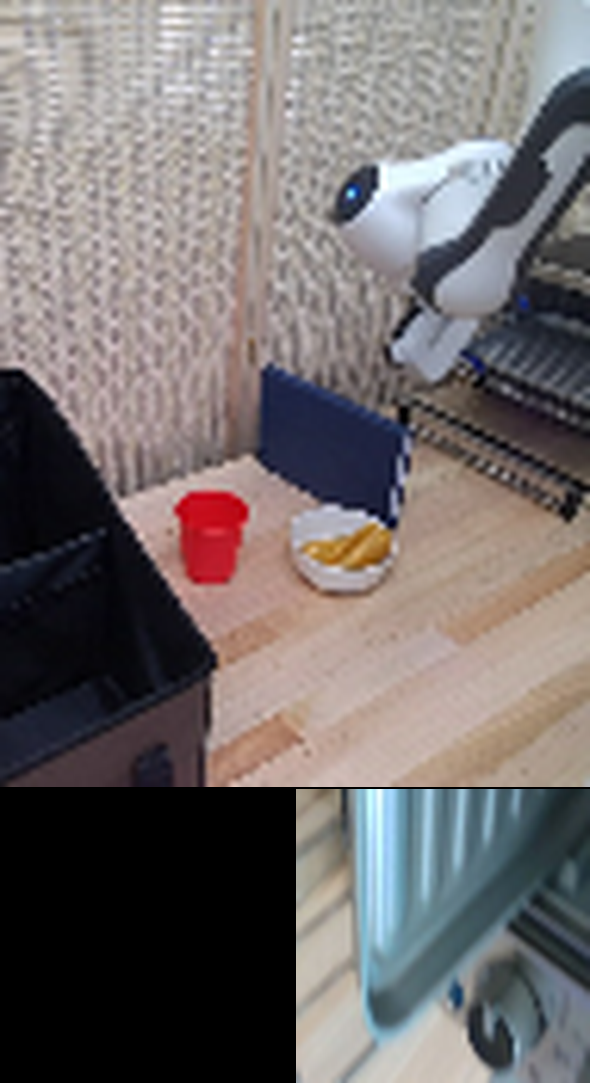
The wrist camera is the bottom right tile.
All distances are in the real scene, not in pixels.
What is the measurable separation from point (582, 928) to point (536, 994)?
0.110 ft

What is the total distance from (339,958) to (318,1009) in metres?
0.03

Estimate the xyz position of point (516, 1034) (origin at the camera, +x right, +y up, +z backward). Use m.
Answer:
(0.034, -0.035, -0.297)

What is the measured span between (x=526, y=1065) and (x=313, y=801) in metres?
0.15

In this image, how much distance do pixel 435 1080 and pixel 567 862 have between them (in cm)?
33.5

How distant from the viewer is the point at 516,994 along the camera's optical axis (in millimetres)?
302

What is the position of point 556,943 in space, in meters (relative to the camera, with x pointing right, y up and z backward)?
(0.053, -0.003, -0.296)

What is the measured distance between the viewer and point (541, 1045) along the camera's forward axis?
1.032ft

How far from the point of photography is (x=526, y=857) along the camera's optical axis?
0.966 ft

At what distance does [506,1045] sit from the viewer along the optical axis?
0.986 ft

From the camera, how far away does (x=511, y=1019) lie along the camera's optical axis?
29.7 centimetres

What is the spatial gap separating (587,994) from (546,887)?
4.3 centimetres

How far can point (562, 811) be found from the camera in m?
0.32

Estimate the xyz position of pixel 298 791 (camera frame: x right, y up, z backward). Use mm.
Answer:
(-75, 56, -320)

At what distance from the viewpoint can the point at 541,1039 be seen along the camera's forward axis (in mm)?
313

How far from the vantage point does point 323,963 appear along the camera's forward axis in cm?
39.1

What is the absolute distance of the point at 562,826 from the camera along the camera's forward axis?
0.31 meters
